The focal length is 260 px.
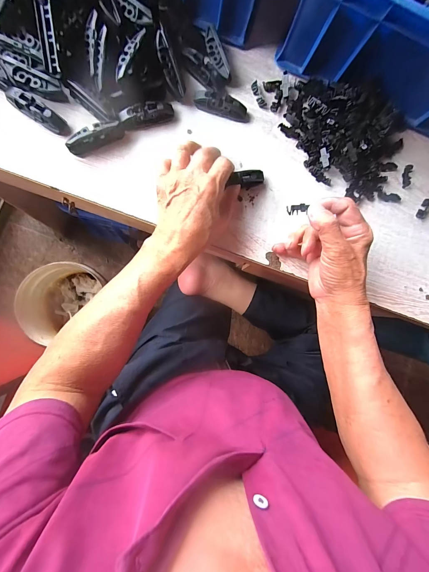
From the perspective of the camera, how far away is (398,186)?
15.93 inches

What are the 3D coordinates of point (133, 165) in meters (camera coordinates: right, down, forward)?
(-0.108, -0.161, 0.355)

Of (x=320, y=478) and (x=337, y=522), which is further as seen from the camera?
(x=320, y=478)

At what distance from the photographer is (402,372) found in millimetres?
1231

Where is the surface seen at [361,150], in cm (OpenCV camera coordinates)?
(20.3, -18.7, 36.3)

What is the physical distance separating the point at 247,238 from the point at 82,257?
893mm

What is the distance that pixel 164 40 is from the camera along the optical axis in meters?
0.33

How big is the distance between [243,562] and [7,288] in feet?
3.98

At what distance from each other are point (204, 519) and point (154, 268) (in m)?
0.23

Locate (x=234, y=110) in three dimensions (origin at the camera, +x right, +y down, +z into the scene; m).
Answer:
(0.027, -0.238, 0.360)

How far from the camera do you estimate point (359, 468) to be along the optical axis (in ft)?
0.97

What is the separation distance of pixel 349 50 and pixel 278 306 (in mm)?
413

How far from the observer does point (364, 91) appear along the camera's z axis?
36.5 centimetres

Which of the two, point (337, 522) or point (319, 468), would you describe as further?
point (319, 468)

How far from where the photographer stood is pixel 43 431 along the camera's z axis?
236 millimetres

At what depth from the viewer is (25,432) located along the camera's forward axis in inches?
9.12

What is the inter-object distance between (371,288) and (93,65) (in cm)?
46.5

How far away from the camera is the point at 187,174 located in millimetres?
298

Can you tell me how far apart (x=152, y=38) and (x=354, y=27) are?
0.792 ft

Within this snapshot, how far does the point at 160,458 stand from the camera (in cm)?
21.5

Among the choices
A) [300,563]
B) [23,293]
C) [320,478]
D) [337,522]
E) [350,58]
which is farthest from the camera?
[23,293]

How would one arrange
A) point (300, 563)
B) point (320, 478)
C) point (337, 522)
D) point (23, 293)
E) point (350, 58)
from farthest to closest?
point (23, 293)
point (350, 58)
point (320, 478)
point (337, 522)
point (300, 563)
